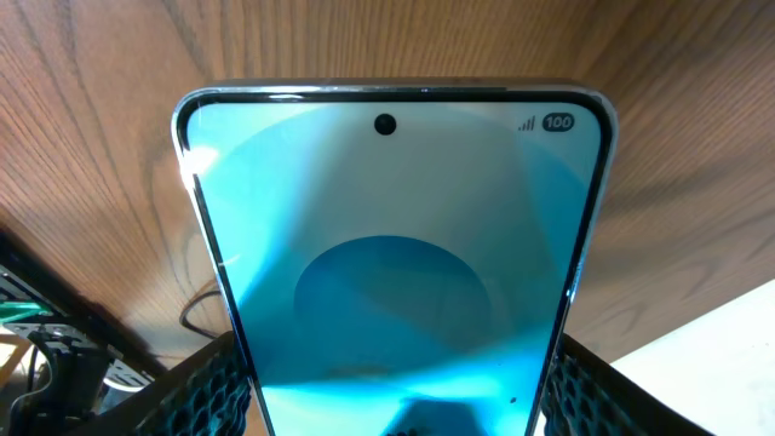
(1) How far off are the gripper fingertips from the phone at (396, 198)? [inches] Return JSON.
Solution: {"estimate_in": 1.8}
